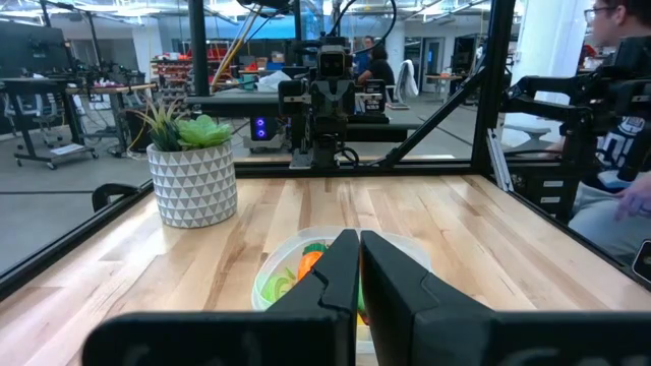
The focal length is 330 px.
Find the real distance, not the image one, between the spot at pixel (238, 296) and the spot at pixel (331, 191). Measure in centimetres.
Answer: approx. 35.3cm
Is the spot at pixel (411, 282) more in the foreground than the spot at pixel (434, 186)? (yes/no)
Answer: yes
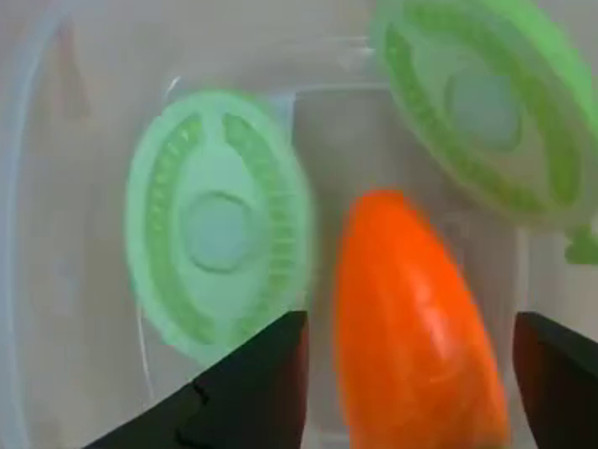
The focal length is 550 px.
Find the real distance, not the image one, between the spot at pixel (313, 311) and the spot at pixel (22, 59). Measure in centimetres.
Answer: approx. 13.4cm
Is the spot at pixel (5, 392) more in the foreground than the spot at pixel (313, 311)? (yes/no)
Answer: no
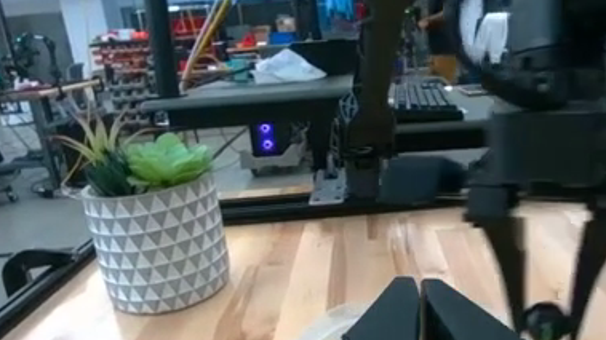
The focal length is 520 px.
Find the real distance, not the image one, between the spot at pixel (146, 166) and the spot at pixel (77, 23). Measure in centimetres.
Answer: approx. 483.7cm
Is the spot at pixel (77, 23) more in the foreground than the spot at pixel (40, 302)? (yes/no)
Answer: no
